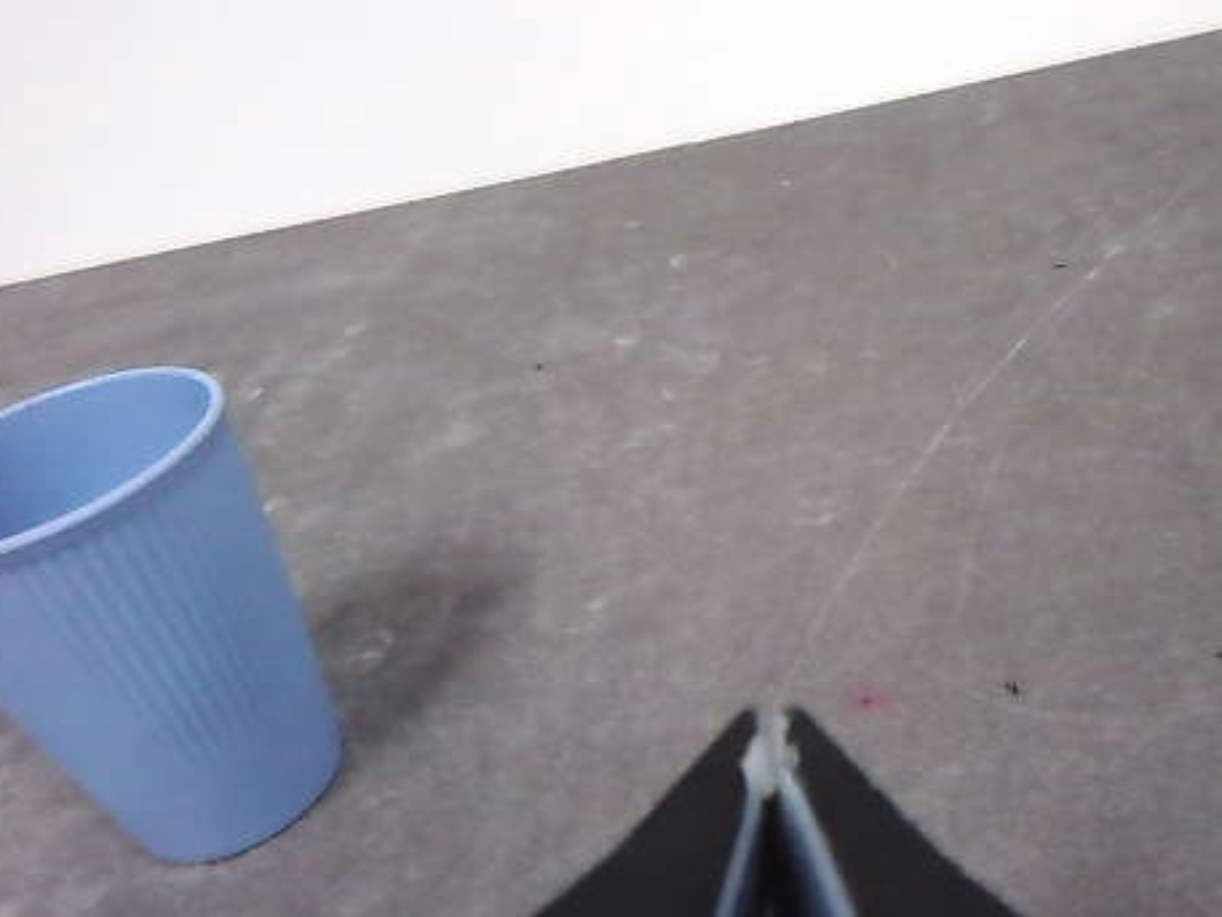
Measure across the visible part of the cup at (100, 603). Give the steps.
Real size ≈ 12.2 cm
Edge pixels: (27, 399), (192, 860)
Apparent size = sqrt((192 - 27)^2 + (860 - 399)^2) = 490 px
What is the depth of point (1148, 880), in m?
0.25
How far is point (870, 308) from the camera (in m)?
0.49
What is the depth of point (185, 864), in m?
0.31
